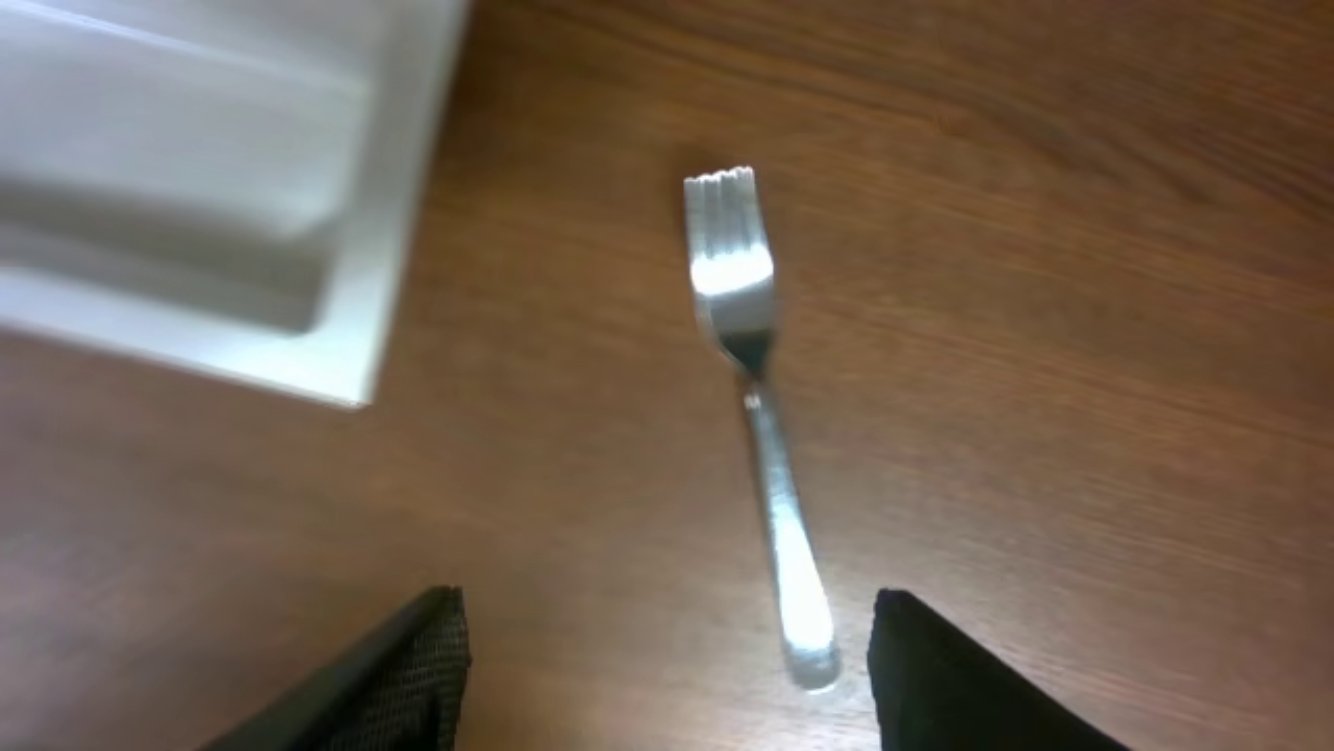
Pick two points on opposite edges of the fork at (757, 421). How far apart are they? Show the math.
Physical size ≈ 19.2 cm
Edge pixels: (715, 173), (802, 687)
Size in the image = √((802 - 715)² + (687 - 173)²) = 521 px
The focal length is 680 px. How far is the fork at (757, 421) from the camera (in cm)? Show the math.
Distance from the camera = focal length × physical size / size in the image = 680 × 19.2 / 521 = 25.1 cm
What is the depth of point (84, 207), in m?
0.233
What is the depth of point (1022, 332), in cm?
24.9
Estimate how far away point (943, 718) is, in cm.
7.1
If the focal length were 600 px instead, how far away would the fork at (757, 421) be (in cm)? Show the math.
Distance from the camera = focal length × physical size / size in the image = 600 × 19.2 / 521 = 22.1 cm
